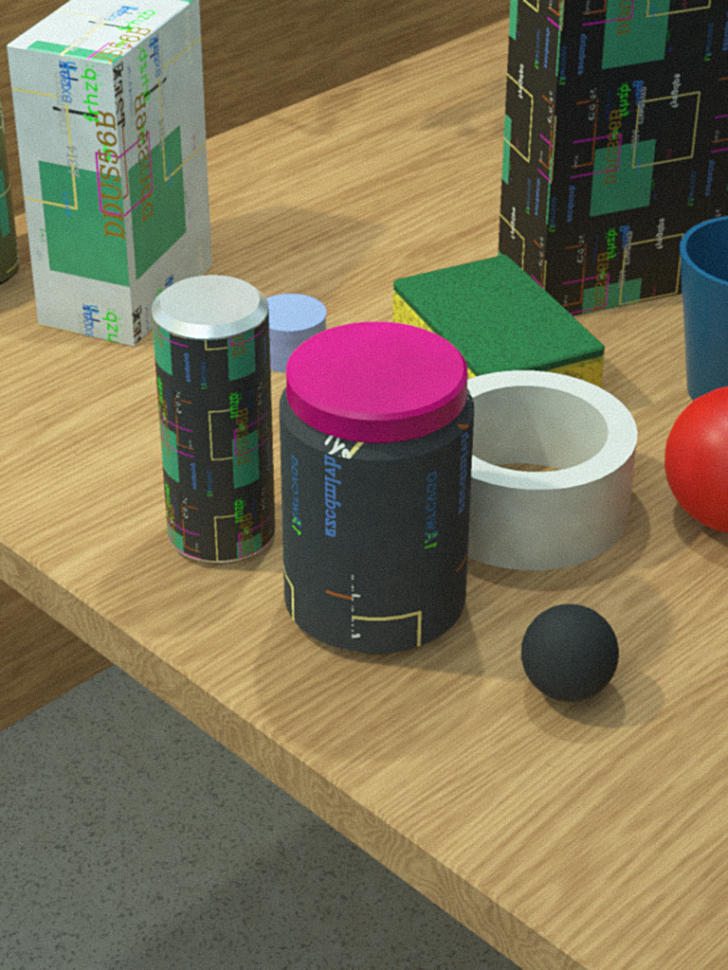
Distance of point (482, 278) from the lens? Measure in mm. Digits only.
1063
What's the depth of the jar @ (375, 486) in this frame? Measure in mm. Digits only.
799
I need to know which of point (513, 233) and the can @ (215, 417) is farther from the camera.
point (513, 233)
